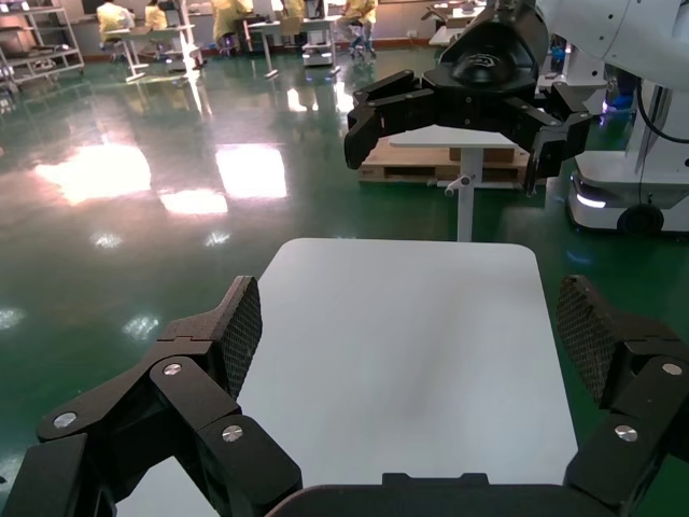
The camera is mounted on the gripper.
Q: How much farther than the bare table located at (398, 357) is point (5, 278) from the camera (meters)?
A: Around 1.81 m
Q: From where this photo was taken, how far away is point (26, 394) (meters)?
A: Around 1.93 m
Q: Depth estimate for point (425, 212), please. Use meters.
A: Around 3.09 m
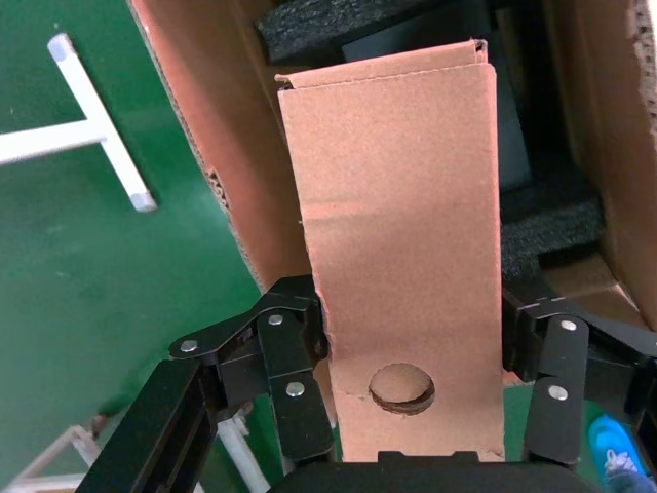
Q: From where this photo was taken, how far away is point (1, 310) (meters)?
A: Around 1.90 m
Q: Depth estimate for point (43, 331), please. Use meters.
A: Around 1.89 m
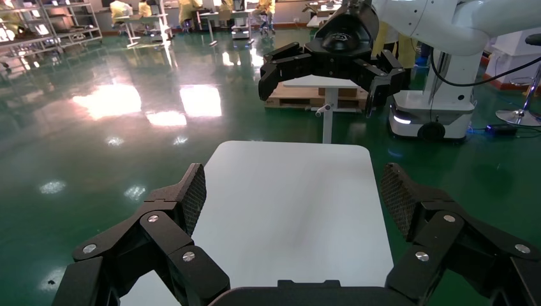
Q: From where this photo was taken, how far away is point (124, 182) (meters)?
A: Around 2.26 m
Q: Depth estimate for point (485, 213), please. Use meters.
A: Around 1.74 m
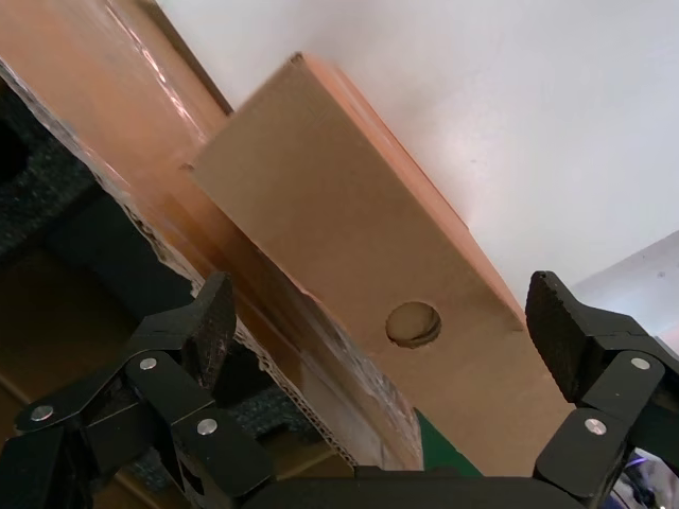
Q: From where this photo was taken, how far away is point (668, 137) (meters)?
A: Around 0.32 m
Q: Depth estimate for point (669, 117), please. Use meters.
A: Around 0.32 m
